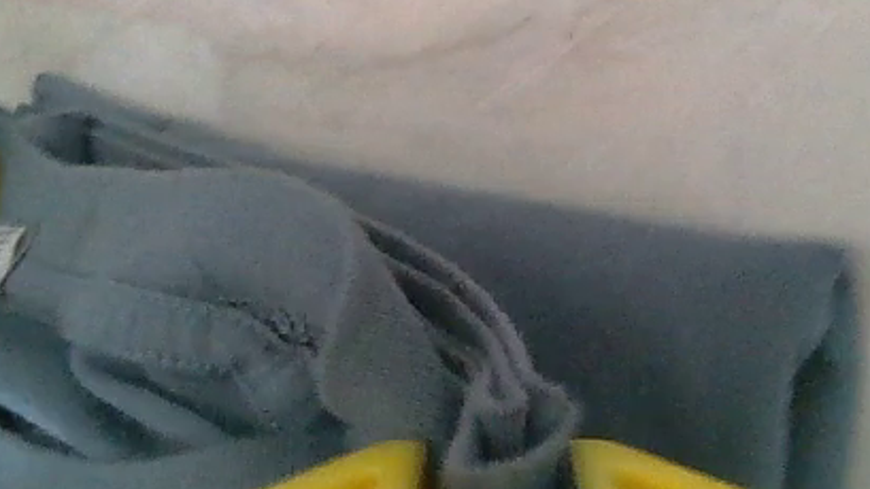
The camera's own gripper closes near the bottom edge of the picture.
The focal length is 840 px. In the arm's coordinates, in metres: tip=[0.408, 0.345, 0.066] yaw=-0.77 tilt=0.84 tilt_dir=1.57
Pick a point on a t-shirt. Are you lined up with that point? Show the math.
T-shirt: at (662, 296)
Spot straight below the gripper: (667, 425)
Offset right in the image ≈ -0.001 m
Offset up in the image ≈ 0.020 m
Image right, in the arm's axes = (cos(yaw), sin(yaw)) = (cos(-0.77), sin(-0.77)) = (0.718, -0.696)
Image up, in the arm's axes = (-sin(yaw), cos(yaw)) = (0.696, 0.718)
Move = offset right * image right + offset up * image up = -0.001 * (0.718, -0.696) + 0.020 * (0.696, 0.718) = (0.013, 0.015) m
Goal = tip + move = (0.408, 0.345) + (0.013, 0.015) = (0.421, 0.360) m
Length of the move = sqrt(0.013^2 + 0.015^2) = 0.01985 m
Lined up (within 0.02 m)? 0.01985 < 0.02, so yes
